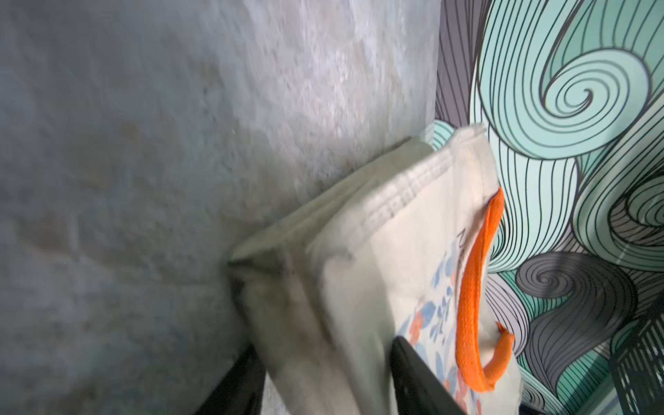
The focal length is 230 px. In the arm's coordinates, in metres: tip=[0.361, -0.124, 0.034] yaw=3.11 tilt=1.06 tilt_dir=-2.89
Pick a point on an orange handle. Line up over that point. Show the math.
Orange handle: at (474, 287)
Going straight down, the gripper lands at: (328, 342)
Offset right in the picture ≈ 0.109 m
Offset up in the picture ≈ -0.016 m, after correcting for the viewing angle (in raw pixels, the point is above the landing spot)
Picture right, in the arm's axes = (cos(yaw), sin(yaw)) = (cos(3.11), sin(3.11)) = (-1.000, 0.032)
Picture up, in the arm's axes = (-sin(yaw), cos(yaw)) = (-0.032, -1.000)
Move = offset right × picture right + offset up × picture up = 0.109 × (-1.000, 0.032) + (-0.016) × (-0.032, -1.000) = (-0.108, 0.019) m
Target = tip + move = (0.361, -0.124) + (-0.108, 0.019) = (0.253, -0.105) m
Length of the move = √((-0.108)² + 0.019²) = 0.110 m
Lined up to begin with (within 0.02 m)? 0.110 ≥ 0.02, so no
